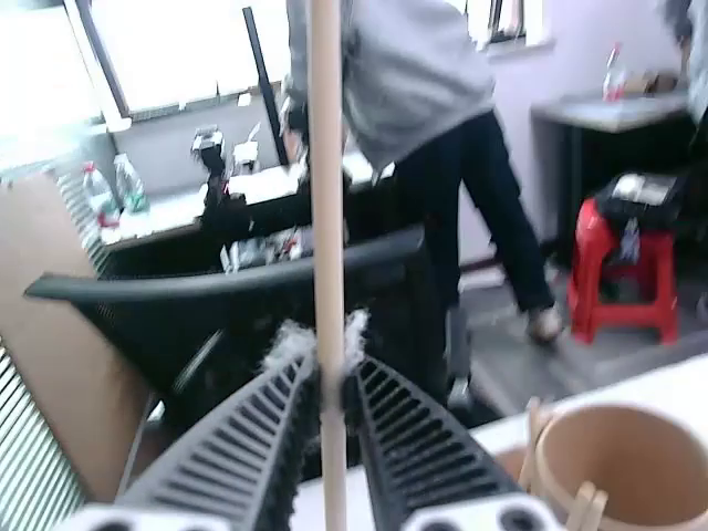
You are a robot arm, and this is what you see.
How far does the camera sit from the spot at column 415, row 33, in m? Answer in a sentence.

The z-distance from the camera to the spot at column 415, row 33 is 1.11 m.

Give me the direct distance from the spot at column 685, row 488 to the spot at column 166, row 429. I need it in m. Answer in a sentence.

The distance separating the spot at column 685, row 488 and the spot at column 166, row 429 is roughly 0.75 m.

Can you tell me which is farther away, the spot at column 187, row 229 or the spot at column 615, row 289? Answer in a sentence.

For the spot at column 187, row 229 versus the spot at column 615, row 289, the deeper object is the spot at column 615, row 289.

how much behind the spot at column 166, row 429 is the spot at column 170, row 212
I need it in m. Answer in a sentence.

The difference in camera distance, the spot at column 170, row 212 minus the spot at column 166, row 429, is 0.72 m.

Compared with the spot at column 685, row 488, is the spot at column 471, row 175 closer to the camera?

no

